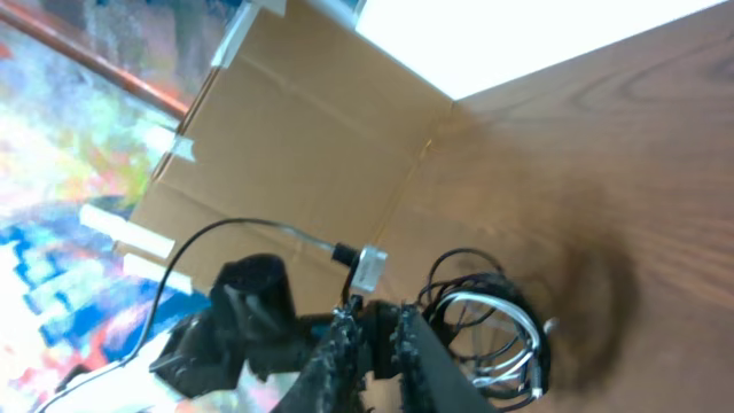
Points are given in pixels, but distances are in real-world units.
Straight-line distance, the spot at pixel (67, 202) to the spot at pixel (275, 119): 552 mm.
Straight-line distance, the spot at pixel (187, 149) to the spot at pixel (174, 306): 425 mm.
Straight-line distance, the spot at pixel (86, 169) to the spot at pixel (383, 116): 772 mm.
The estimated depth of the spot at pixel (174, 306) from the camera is 1002 mm.
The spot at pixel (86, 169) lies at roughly 912 mm from the camera.
